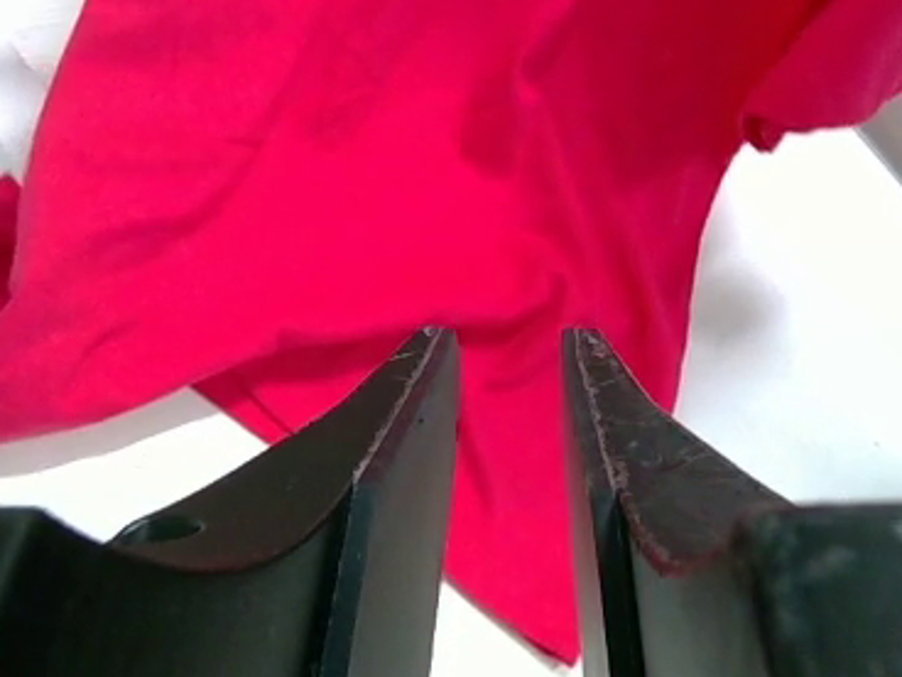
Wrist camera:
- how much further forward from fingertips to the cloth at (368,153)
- Along where the gripper points, the separation between its tips and the cloth at (368,153) is 228 mm.
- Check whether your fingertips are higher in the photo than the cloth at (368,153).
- No.
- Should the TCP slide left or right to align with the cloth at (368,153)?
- In this image, the cloth at (368,153) sits on the gripper's left.
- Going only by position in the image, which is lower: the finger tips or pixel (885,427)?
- Pixel (885,427) is lower in the image.
